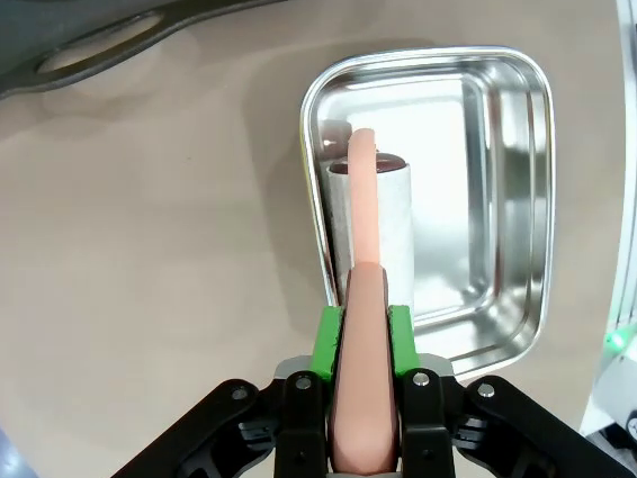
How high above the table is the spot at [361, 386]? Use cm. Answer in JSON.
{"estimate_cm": 15}
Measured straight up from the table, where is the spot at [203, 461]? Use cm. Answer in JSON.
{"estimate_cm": 17}
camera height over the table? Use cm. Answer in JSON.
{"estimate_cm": 23}
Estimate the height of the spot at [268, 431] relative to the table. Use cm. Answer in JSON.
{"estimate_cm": 15}
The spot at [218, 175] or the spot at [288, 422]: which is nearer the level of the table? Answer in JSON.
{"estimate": "spot at [218, 175]"}
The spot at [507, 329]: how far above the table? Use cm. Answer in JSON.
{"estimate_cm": 4}
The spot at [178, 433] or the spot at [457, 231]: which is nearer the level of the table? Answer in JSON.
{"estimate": "spot at [457, 231]"}
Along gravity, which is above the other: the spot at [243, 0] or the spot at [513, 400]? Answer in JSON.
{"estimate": "spot at [513, 400]"}
